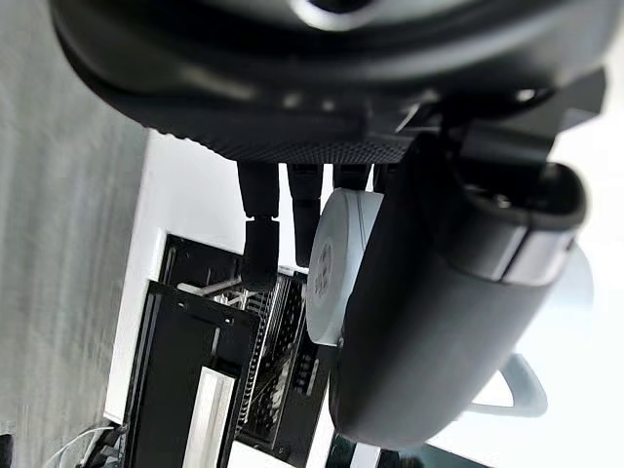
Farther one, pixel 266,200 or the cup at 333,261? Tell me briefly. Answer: Looking at pixel 266,200 and the cup at 333,261, the one further back is pixel 266,200.
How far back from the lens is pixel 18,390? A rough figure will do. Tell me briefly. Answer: Along the camera's viewing axis, pixel 18,390 is 695 millimeters out.
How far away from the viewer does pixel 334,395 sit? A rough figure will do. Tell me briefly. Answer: Seen from the camera, pixel 334,395 lies at a depth of 78 millimeters.
